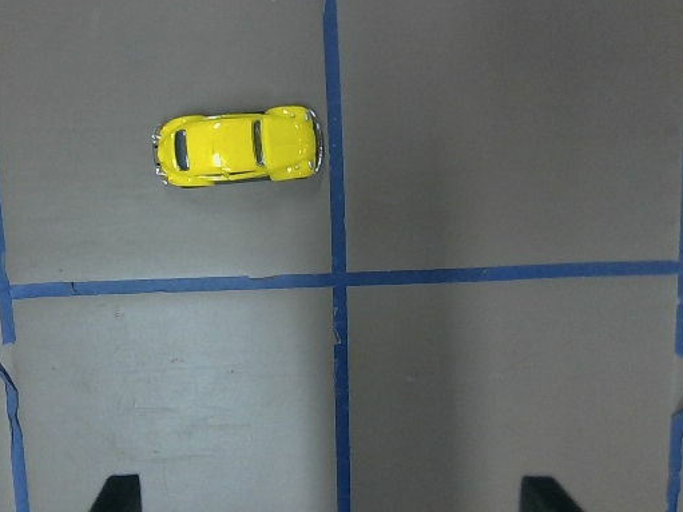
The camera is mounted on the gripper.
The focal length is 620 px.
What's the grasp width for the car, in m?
0.044

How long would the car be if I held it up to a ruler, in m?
0.115

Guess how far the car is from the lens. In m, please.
0.408

